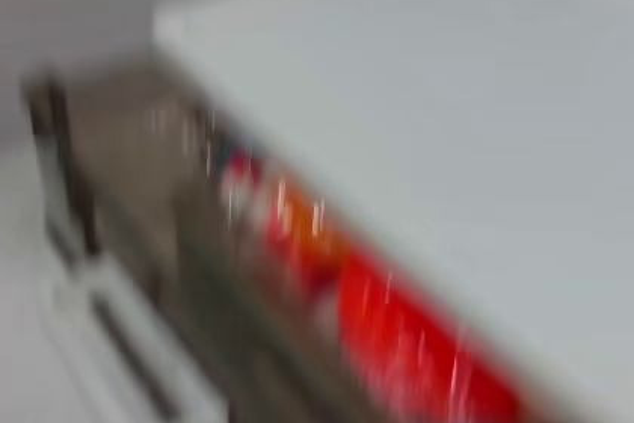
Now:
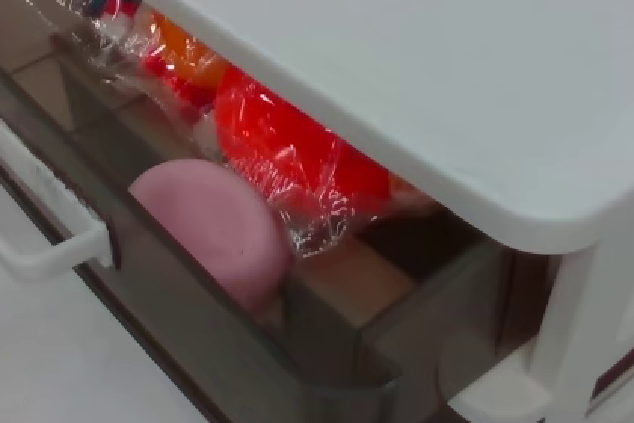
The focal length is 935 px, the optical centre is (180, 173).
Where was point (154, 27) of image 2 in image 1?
[282, 195]
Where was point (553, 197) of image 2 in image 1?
out of view
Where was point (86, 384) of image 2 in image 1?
out of view
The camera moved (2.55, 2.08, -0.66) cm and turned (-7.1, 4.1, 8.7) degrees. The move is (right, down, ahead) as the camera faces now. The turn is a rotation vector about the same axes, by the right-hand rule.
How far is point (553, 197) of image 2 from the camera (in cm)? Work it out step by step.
In image 1: out of view, so can't triangulate
Estimated depth ≈ 27.0 cm
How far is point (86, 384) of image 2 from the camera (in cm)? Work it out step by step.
In image 1: out of view, so can't triangulate
Estimated depth ≈ 57.9 cm
